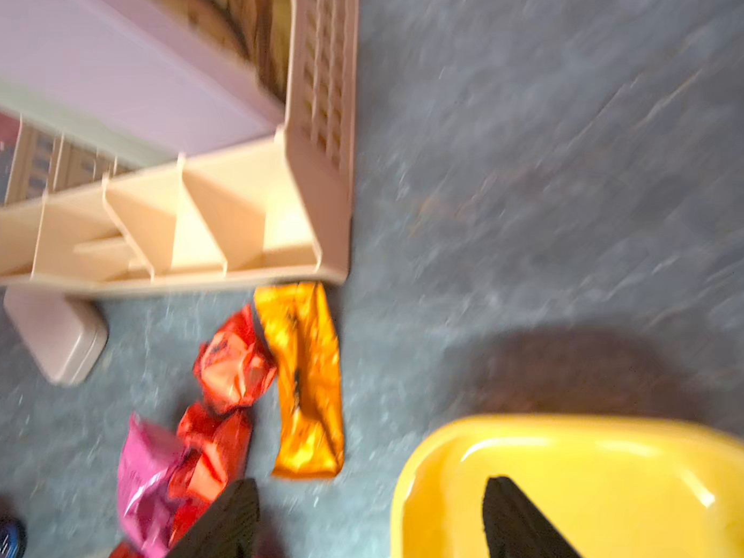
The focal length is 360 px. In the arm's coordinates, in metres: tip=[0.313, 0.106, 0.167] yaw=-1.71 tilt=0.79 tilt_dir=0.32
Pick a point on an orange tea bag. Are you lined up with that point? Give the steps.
Orange tea bag: pixel (291, 307)
Spot straight below the gripper: (444, 452)
Offset right in the image: about -0.113 m
Offset up in the image: about 0.081 m
Image right, in the arm's axes = (cos(yaw), sin(yaw)) = (cos(-1.71), sin(-1.71)) = (-0.139, -0.990)
Image up, in the arm's axes = (-sin(yaw), cos(yaw)) = (0.990, -0.139)
Move = offset right * image right + offset up * image up = -0.113 * (-0.139, -0.990) + 0.081 * (0.990, -0.139) = (0.096, 0.101) m
Goal = tip + move = (0.313, 0.106) + (0.096, 0.101) = (0.409, 0.207) m
Length of the move = sqrt(0.096^2 + 0.101^2) = 0.139 m
Lined up (within 0.02 m)? 0.139 >= 0.02, so no
